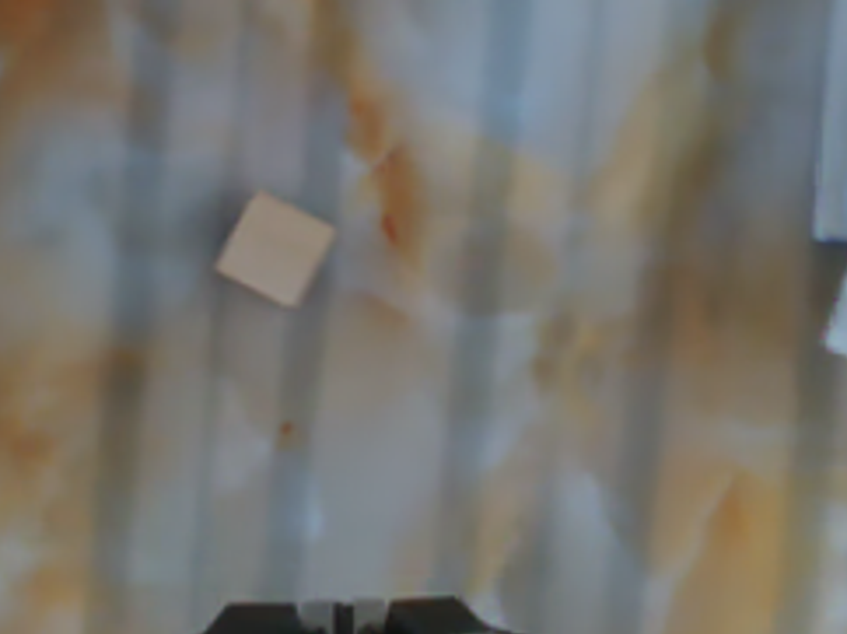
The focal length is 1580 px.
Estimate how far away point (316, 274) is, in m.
0.364
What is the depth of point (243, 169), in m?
0.362
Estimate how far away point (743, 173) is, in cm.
36.3
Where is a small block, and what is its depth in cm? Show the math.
Location: (278, 246)
Edge pixels: (256, 288), (297, 206)
Size in the image = sqrt((297 - 256)^2 + (288 - 206)^2) = 92 px
True size ≈ 2.0 cm
Depth = focal length * true size / size in the image = 1580 * 2.0 / 92 = 34.3 cm
